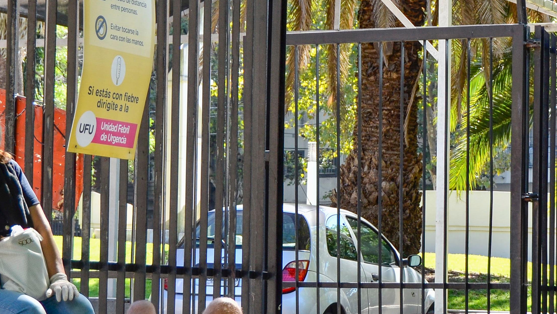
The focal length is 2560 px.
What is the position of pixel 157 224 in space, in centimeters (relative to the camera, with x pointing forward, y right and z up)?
(1318, -62, -35)

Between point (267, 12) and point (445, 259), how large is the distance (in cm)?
686

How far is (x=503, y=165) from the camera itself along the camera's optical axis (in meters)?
58.9

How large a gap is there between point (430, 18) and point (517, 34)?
36.2 feet

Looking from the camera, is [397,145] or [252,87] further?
[397,145]

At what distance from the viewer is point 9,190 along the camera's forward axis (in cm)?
1122

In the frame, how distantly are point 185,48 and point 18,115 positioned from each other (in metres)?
9.18

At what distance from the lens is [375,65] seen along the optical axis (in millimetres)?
34788

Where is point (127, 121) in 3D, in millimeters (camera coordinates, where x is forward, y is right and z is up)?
(12801, -750, 178)

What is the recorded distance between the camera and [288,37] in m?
19.3

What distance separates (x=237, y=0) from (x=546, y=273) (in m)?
5.36

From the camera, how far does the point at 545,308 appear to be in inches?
738

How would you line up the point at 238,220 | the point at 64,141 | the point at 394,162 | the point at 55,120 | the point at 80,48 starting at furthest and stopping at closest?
1. the point at 394,162
2. the point at 80,48
3. the point at 238,220
4. the point at 55,120
5. the point at 64,141

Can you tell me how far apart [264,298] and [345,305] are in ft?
23.9

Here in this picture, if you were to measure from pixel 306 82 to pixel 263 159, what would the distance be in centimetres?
4544

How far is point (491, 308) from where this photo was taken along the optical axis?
34.3 m

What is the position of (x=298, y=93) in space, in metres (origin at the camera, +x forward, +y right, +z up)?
(22.51, 0.18, 0.56)

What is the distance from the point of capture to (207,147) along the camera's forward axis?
1369 centimetres

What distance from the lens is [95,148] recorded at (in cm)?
1245

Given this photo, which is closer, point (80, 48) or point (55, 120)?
point (55, 120)

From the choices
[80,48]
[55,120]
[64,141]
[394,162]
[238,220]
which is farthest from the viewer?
[394,162]

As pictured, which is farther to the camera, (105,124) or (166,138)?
(166,138)

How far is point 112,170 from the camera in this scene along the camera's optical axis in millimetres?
14460
